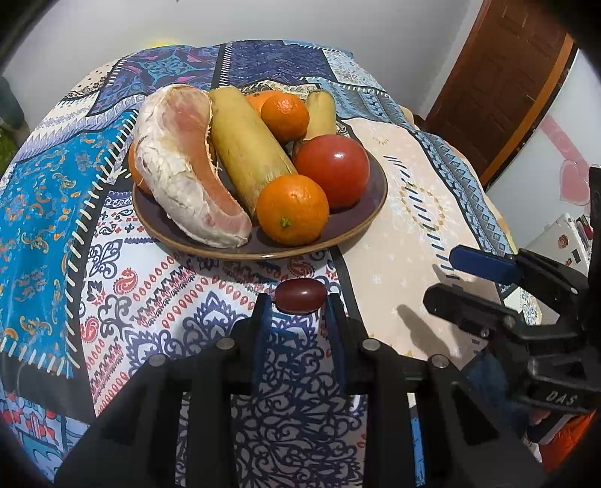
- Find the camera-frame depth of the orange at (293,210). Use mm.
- ~97 millimetres
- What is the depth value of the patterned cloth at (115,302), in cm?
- ~9.5 centimetres
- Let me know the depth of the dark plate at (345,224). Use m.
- ~0.127 metres
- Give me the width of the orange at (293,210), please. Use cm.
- ~3.2 centimetres
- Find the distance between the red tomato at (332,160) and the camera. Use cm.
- ~12.4 centimetres
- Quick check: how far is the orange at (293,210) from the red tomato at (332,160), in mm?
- ~48 millimetres
